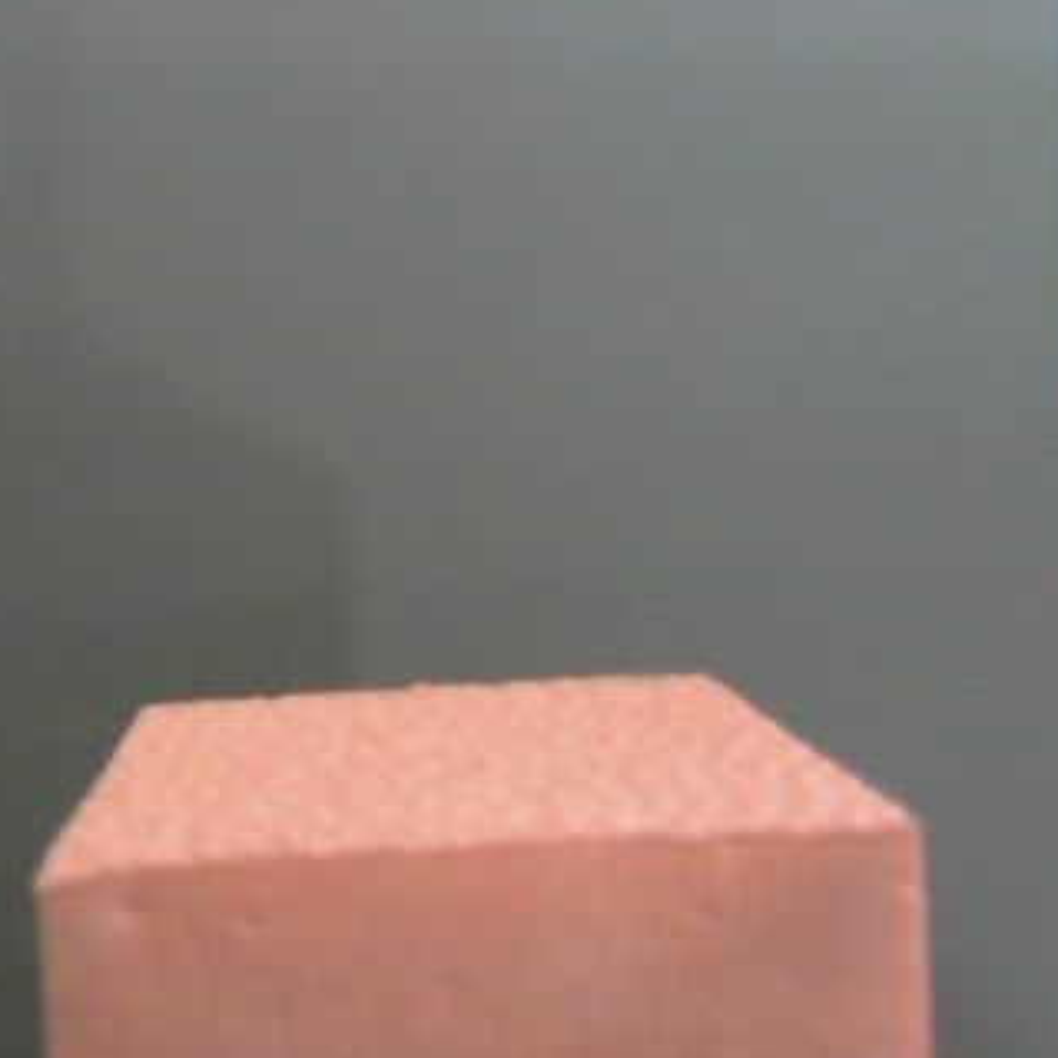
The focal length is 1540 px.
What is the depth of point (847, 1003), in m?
0.108
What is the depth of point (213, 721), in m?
0.146
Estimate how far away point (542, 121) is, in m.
0.226
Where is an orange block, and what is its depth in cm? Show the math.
Pixel: (575, 883)
Edges: (38, 887), (923, 887)
Apparent span = 923 - 38 = 885 px
True span ≈ 6.2 cm
Depth = focal length × true span / apparent span = 1540 × 6.2 / 885 = 10.8 cm
